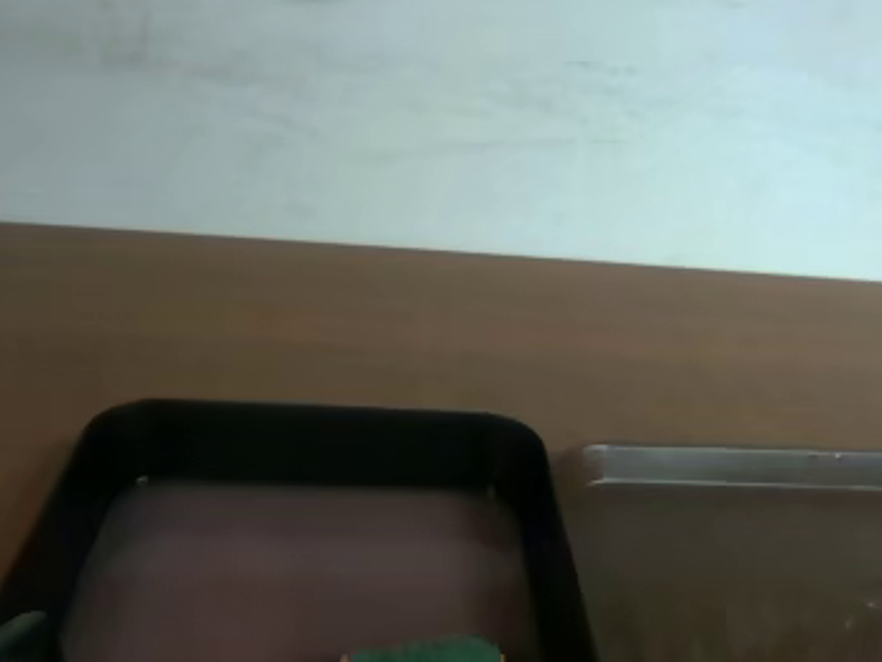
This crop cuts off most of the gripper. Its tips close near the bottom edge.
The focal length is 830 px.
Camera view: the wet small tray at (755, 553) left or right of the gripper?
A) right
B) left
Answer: A
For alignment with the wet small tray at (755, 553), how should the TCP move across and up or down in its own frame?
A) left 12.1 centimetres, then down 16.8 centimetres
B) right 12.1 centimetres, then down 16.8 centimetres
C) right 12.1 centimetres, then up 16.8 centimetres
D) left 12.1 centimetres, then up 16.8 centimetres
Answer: B
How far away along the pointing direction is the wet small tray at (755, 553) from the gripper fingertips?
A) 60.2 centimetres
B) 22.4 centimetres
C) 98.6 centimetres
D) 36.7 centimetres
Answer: B
